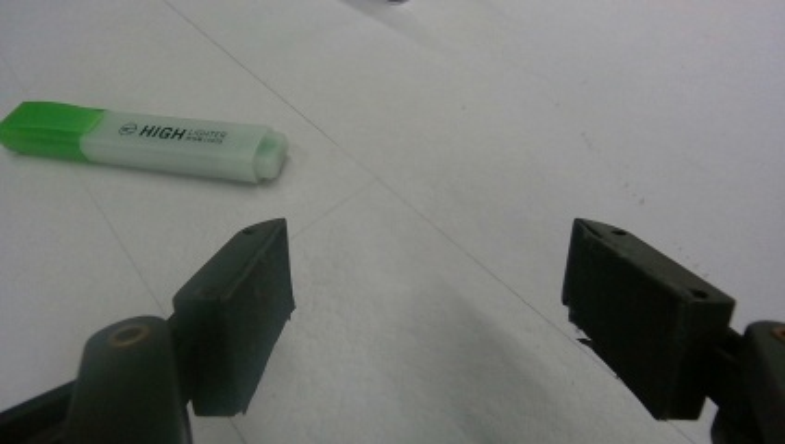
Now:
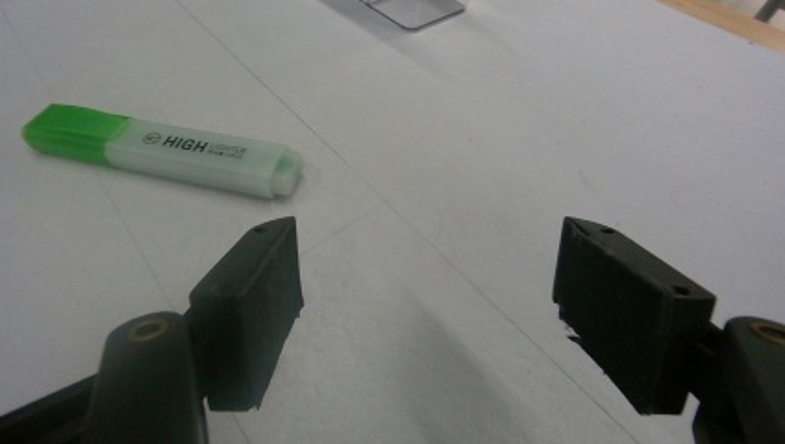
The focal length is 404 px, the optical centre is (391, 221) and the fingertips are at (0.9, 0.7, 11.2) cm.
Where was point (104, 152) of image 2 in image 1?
[80, 147]
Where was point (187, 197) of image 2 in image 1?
[170, 187]
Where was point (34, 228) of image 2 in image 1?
[13, 230]
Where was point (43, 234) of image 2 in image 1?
[23, 235]
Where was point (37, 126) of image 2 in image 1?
[11, 126]
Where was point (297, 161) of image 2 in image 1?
[280, 143]
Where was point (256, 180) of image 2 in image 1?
[239, 165]
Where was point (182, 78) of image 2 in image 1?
[160, 68]
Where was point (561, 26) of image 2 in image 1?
out of view
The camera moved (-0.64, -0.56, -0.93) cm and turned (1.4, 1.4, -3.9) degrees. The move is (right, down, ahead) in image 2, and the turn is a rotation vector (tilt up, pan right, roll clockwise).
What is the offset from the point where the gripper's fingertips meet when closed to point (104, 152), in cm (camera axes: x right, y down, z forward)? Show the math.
Same point in image 1: (80, 147)
Lens distortion: small
Without the rotation = (80, 147) rotated by (-1.4, -1.4, 3.9) degrees = (71, 134)
Shift in x = 71 - 104 = -33 px
Pixels from centre = 71 - 391 = -320 px
Depth = (focal length * move right - pixels from centre * move ahead) / shift = (404 * (-0.64) - (-320) * (-0.93)) / (-33) = (-258.56 - 297.6) / (-33) = -556.16 / (-33) = 16.9 cm
Right of the camera: about -12.2 cm
Down from the camera: about -2.9 cm
From the fingertips = (right, down, depth) - fingertips = (-12.2, -2.9, 16.9) - (0.9, 0.7, 11.2) = (-13.1, -3.6, 5.7) cm
Between the fingers? no
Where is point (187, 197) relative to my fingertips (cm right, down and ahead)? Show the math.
Same point in image 1: (170, 187)
Lens distortion: small
Without the rotation = (170, 187) rotated by (-1.4, -1.4, 3.9) degrees = (160, 181)
Shift in x = 160 - 187 = -27 px
Pixels from centre = 160 - 391 = -231 px
Depth = (focal length * move right - pixels from centre * move ahead) / shift = (404 * (-0.64) - (-231) * (-0.93)) / (-27) = (-258.56 - 214.83) / (-27) = -473.39 / (-27) = 17.5 cm
Right of the camera = (x - centre x) * depth / focal length = (187 - 391) * 17.5 / 404 = -8.8 cm
Down from the camera = (y - centre y) * depth / focal length = (197 - 221) * 17.5 / 404 = -1.0 cm
From the fingertips = (right, down, depth) - fingertips = (-8.8, -1.0, 17.5) - (0.9, 0.7, 11.2) = (-9.7, -1.7, 6.3) cm
Between the fingers? no
